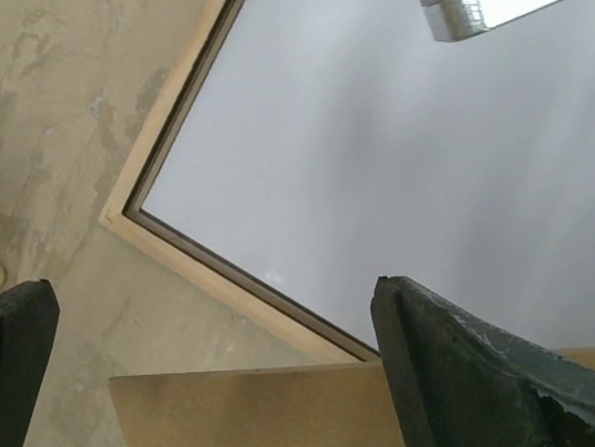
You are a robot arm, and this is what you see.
farther target (pixel (553, 224), pixel (116, 222)): Pixel (116, 222).
pixel (541, 429) → pixel (316, 321) length: 11.0 inches.
pixel (541, 429) depth estimate: 3.0 inches.
camera range to pixel (483, 16): 4.2 inches.
